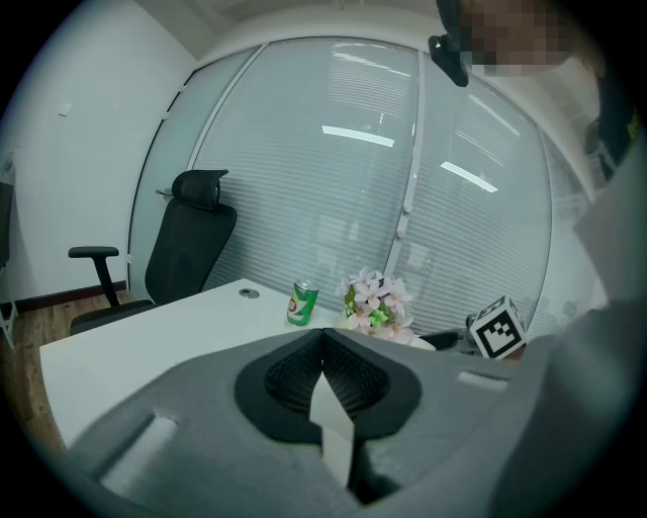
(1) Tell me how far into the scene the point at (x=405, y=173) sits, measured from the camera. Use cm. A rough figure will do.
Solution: 52
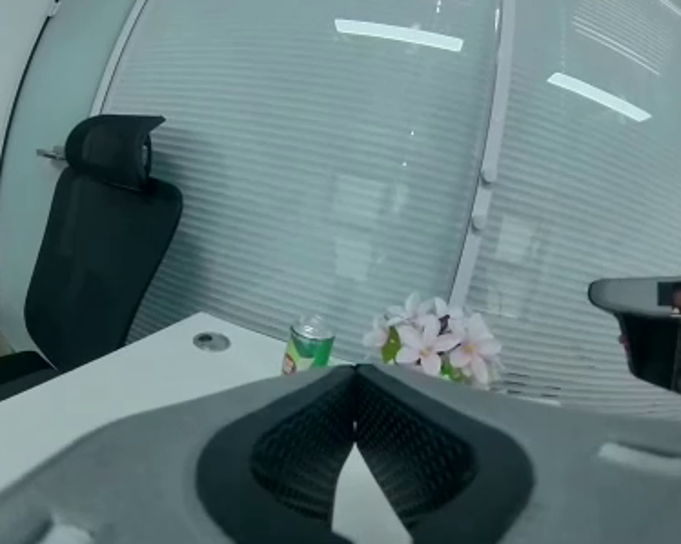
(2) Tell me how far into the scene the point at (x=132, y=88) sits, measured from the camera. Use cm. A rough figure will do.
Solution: 59
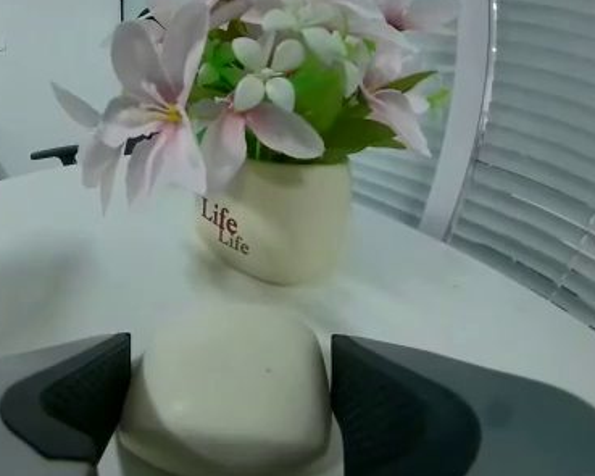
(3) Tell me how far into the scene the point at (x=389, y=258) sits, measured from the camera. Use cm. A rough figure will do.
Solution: 21
